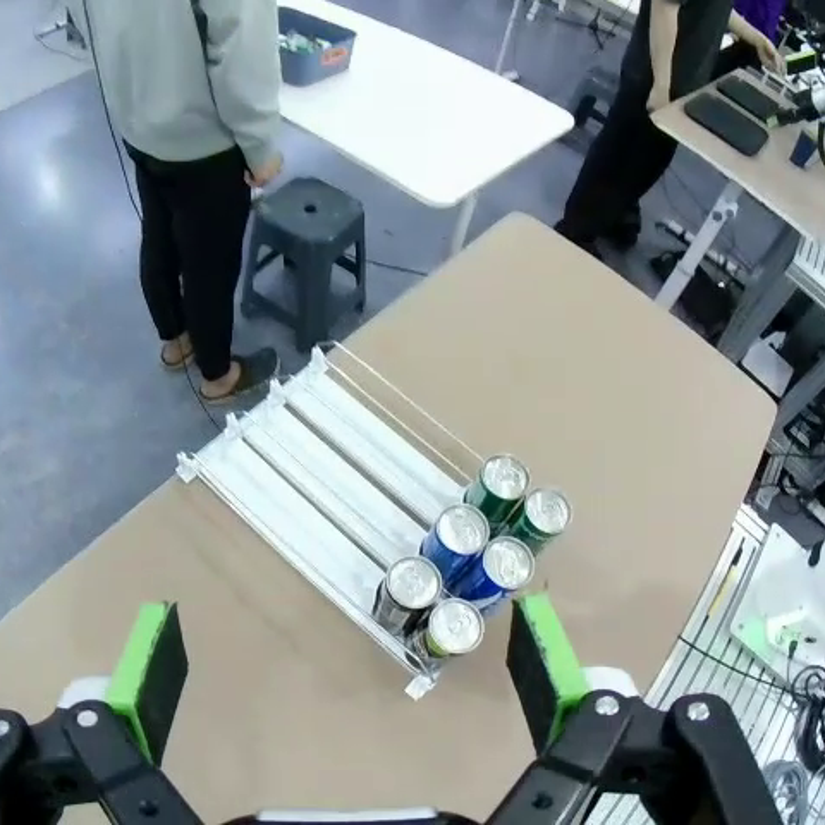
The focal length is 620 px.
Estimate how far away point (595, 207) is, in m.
2.063
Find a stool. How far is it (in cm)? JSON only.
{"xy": [308, 222], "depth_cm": 166.3}
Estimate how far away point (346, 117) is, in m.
1.173
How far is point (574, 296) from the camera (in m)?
0.959
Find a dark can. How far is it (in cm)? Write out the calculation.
Position in the image: (408, 592)
Edge pixels: (385, 574), (423, 609)
Size in pixels = sqrt((423 - 385)^2 + (609 - 574)^2) = 52 px
True size ≈ 4.8 cm
Distance from the camera = focal length * true size / size in pixels = 620 * 4.8 / 52 = 57.2 cm
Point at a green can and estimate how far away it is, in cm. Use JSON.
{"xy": [501, 485], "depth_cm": 59.9}
